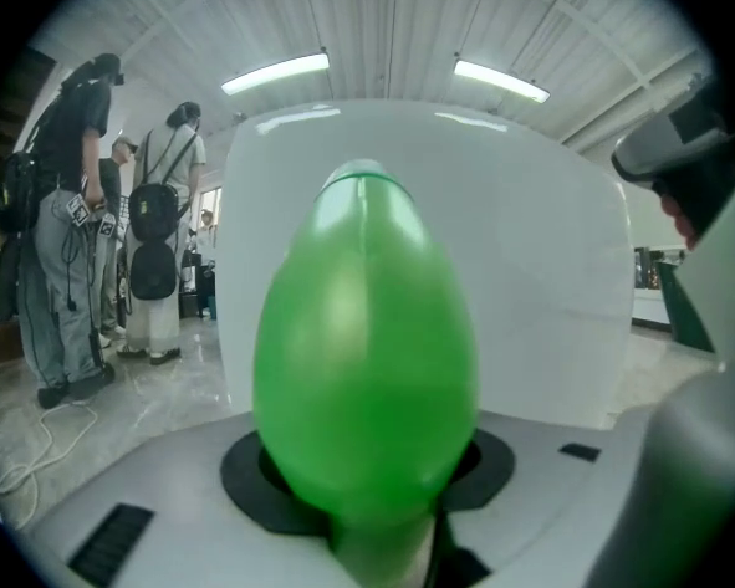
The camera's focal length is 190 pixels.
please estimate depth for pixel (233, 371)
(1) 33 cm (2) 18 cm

(2)

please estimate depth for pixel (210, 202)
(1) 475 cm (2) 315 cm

(2)

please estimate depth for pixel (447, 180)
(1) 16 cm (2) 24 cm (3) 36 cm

(1)

